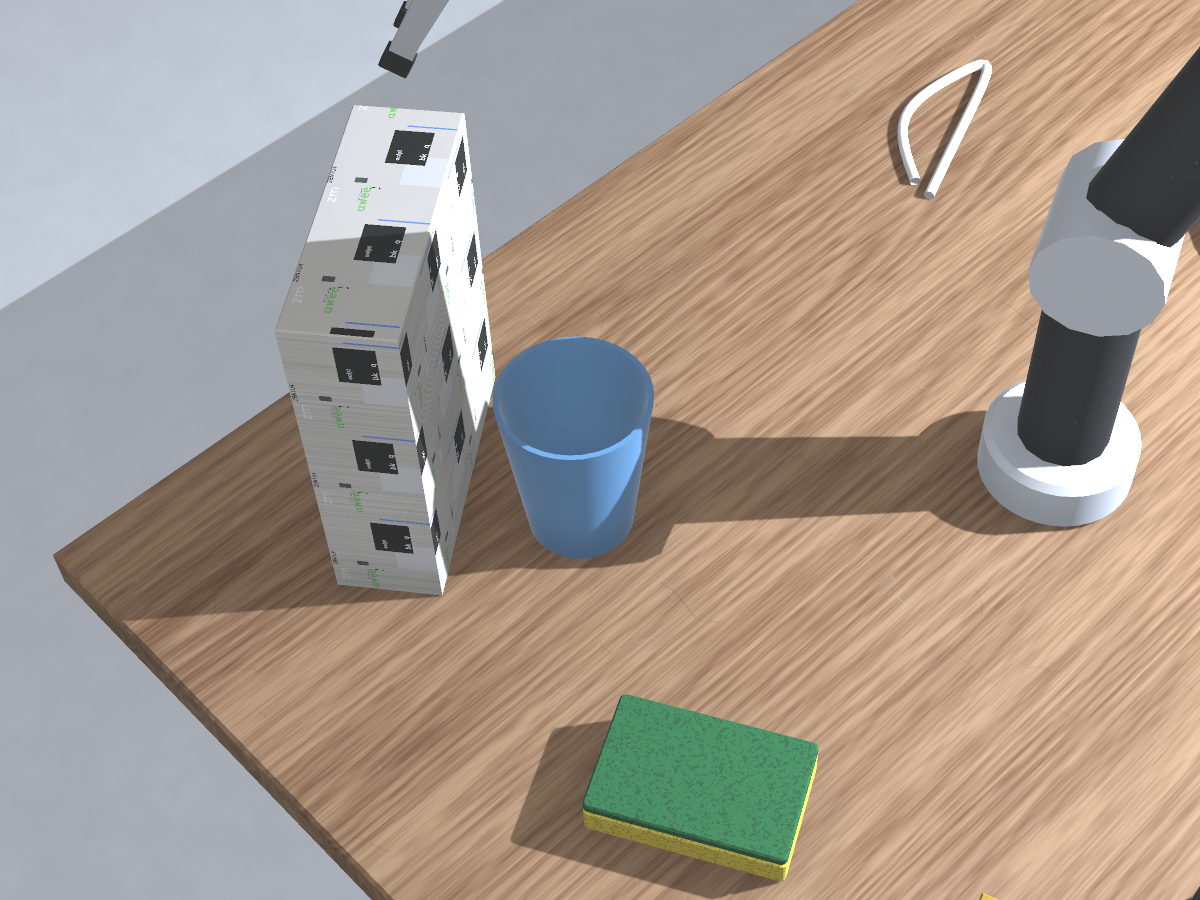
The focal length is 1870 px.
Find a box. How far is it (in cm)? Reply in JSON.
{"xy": [391, 347], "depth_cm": 86.8}
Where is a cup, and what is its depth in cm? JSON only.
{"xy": [576, 419], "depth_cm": 104.1}
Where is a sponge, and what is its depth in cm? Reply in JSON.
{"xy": [701, 786], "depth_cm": 92.0}
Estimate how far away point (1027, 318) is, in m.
1.141
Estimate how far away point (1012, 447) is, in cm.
103.4
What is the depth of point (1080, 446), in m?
1.011
